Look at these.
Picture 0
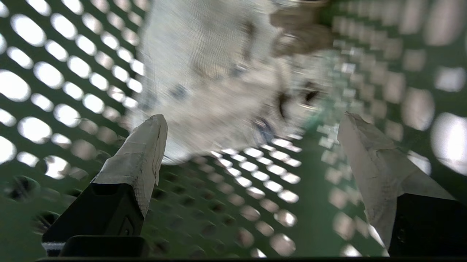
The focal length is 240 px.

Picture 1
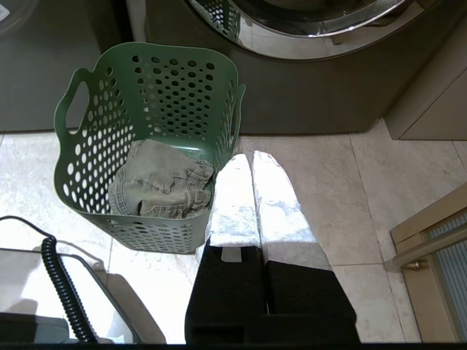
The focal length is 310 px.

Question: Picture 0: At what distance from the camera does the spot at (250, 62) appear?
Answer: From where the picture was taken, the spot at (250, 62) is about 12 inches away.

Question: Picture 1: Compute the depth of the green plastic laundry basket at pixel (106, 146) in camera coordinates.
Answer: From the lens, the green plastic laundry basket at pixel (106, 146) is about 25 inches away.

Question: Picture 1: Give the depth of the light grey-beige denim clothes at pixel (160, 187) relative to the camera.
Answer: The depth at the light grey-beige denim clothes at pixel (160, 187) is 27 inches.

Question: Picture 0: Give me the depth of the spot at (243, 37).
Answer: The z-distance from the camera to the spot at (243, 37) is 11 inches.

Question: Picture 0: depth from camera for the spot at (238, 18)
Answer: The distance from the camera to the spot at (238, 18) is 11 inches.

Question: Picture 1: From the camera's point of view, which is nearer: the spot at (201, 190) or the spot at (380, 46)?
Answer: Between the spot at (201, 190) and the spot at (380, 46), the lens is nearest to the spot at (380, 46).

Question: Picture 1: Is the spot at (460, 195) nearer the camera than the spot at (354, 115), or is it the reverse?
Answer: Of the spot at (460, 195) and the spot at (354, 115), nearest the camera position is the spot at (460, 195).

